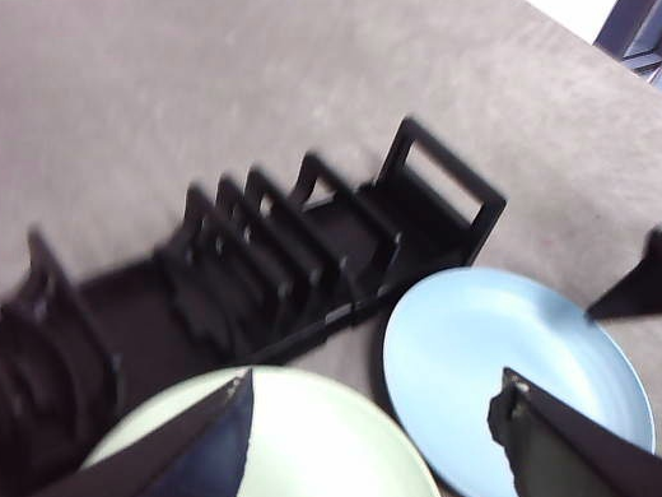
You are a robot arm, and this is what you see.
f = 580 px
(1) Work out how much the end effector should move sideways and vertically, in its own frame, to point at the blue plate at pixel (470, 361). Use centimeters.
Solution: 7.0 cm right, 14.4 cm down
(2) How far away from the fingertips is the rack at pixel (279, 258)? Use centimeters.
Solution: 24.7 cm
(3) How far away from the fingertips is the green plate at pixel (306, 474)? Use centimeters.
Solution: 23.6 cm
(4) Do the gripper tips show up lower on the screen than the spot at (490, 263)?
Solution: yes
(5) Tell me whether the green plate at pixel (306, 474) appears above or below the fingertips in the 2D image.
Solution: below
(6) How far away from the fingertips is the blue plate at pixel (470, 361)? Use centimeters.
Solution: 31.4 cm
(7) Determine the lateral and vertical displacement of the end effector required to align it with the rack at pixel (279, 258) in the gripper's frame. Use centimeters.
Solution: 6.3 cm left, 4.9 cm down
